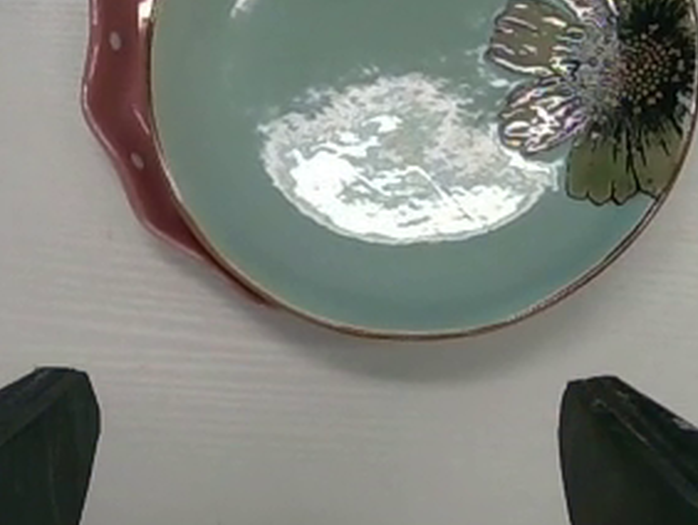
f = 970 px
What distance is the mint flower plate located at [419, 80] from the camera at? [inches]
about 14.0 inches
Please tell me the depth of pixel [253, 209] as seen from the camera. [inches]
about 13.6 inches
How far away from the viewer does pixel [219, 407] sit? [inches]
about 14.8 inches
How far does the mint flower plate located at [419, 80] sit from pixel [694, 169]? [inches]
about 4.7 inches
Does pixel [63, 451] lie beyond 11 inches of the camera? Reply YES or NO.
NO
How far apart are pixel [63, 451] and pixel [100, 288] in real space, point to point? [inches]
about 9.9 inches
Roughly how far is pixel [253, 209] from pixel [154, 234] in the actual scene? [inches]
about 1.6 inches
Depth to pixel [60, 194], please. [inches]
about 14.9 inches
